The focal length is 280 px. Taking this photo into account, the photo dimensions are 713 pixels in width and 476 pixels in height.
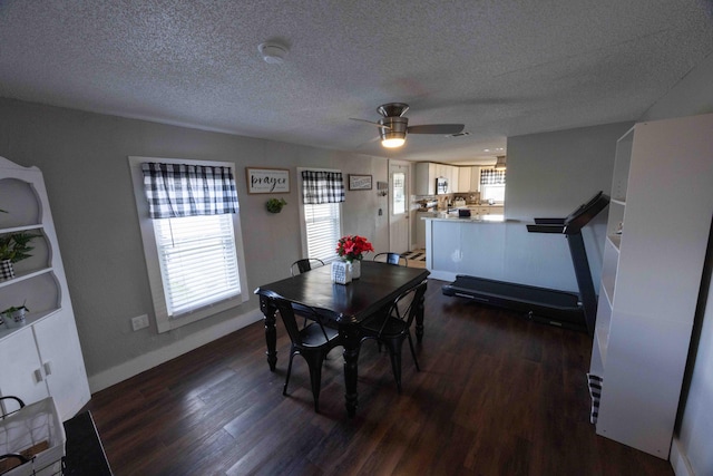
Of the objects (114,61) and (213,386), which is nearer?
(114,61)

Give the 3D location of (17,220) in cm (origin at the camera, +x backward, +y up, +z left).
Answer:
(-188, 12, 227)

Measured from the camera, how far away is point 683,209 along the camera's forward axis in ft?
4.65

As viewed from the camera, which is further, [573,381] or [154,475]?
[573,381]

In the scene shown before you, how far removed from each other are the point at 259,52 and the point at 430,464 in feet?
7.96

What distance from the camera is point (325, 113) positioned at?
2416 millimetres

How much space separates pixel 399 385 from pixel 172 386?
1.93m

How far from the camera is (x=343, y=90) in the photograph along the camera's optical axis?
1905 mm

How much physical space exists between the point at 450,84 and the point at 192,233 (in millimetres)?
2690

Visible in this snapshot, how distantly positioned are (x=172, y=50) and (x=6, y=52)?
0.74m

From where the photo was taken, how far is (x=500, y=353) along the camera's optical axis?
8.86ft

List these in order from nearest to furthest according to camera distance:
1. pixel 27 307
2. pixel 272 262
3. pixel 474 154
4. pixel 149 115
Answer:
pixel 27 307 < pixel 149 115 < pixel 272 262 < pixel 474 154

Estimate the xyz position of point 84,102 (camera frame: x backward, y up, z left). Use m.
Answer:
(-1.98, 0.96, 1.93)

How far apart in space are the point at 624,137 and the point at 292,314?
2610 mm

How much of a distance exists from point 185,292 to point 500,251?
4134 millimetres

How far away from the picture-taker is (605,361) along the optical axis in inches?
67.8

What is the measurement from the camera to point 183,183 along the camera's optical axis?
2.70 meters

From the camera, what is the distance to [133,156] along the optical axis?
243 centimetres

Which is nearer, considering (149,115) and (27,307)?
(27,307)

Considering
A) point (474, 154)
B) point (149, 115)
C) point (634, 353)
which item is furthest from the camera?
point (474, 154)

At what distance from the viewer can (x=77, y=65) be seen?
4.72 ft

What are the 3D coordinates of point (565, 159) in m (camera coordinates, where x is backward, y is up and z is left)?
(-3.68, 1.02, -2.74)

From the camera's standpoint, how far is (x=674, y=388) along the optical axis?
155cm
